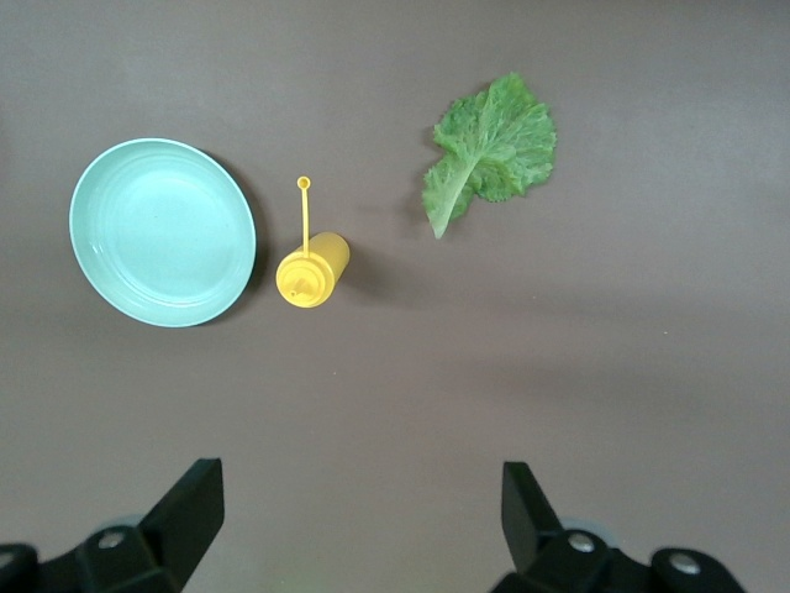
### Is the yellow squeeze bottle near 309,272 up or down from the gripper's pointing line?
Move the gripper up.

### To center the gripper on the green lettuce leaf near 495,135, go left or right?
That's right.

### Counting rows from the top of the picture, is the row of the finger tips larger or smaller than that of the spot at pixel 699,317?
The row number is larger for the finger tips.

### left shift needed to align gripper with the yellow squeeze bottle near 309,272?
Yes

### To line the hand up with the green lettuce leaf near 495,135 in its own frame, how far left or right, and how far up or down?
It's 11.1 cm right and 18.5 cm up.

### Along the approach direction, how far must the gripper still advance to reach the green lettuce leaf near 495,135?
Close to 33.2 cm.

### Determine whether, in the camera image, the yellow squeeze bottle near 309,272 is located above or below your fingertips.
The yellow squeeze bottle near 309,272 appears above the fingertips in the camera image.

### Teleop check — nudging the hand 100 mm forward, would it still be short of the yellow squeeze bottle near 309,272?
Yes

